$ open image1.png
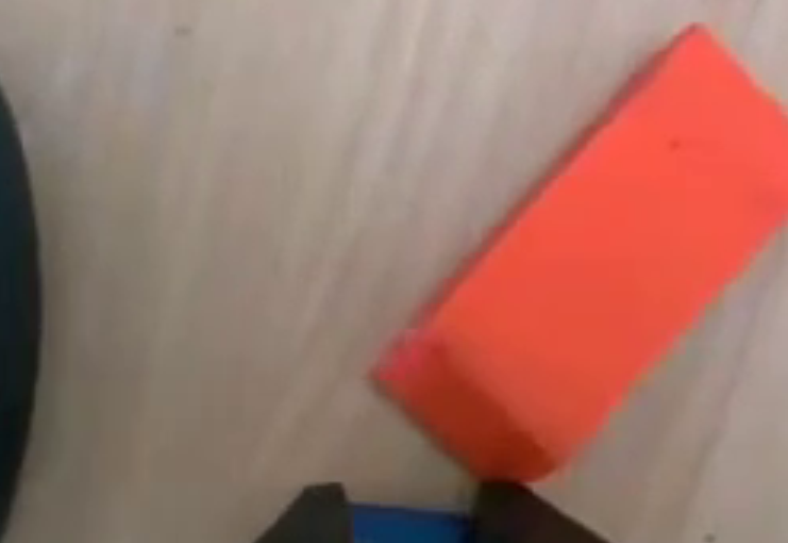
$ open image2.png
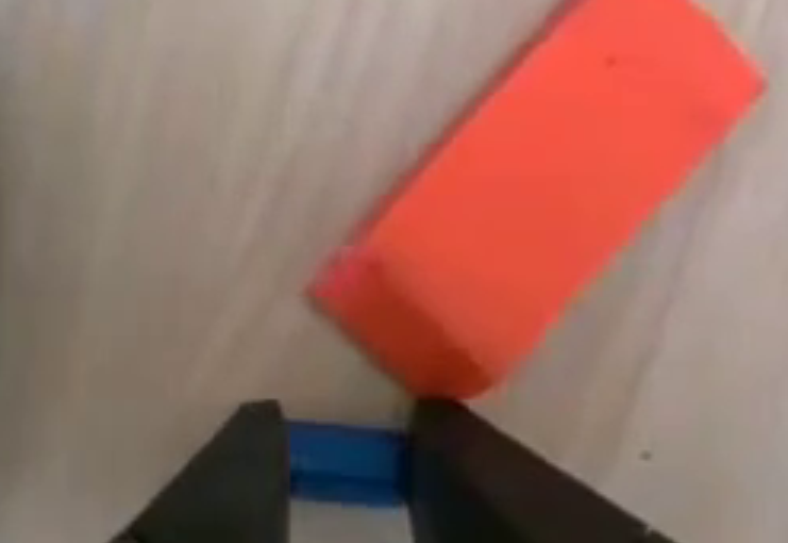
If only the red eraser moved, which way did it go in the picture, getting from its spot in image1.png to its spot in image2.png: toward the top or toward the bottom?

toward the top

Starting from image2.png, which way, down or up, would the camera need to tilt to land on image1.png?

up

